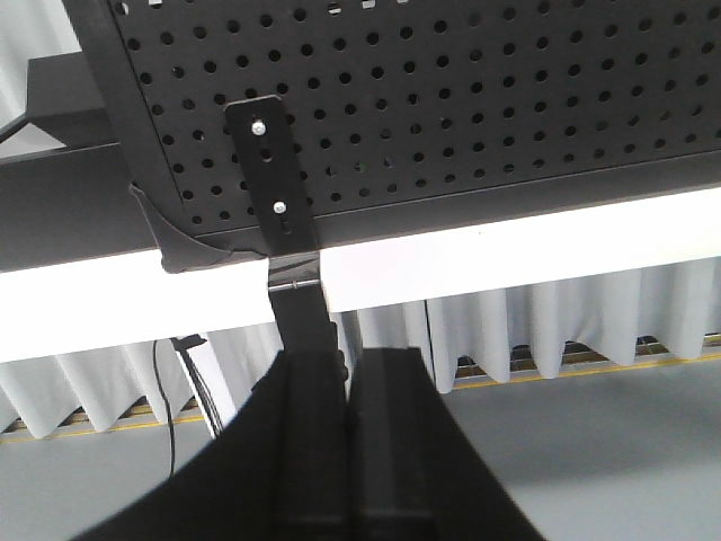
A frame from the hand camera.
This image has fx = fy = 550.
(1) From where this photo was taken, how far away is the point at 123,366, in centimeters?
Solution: 135.6 centimeters
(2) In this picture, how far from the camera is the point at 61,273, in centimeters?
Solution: 36.4 centimeters
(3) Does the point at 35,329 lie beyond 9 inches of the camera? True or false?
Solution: true
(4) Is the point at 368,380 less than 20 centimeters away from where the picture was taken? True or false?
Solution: true
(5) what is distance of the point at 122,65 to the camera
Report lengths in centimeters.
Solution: 27.2 centimeters
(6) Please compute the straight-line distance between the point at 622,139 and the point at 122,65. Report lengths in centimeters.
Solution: 26.2 centimeters
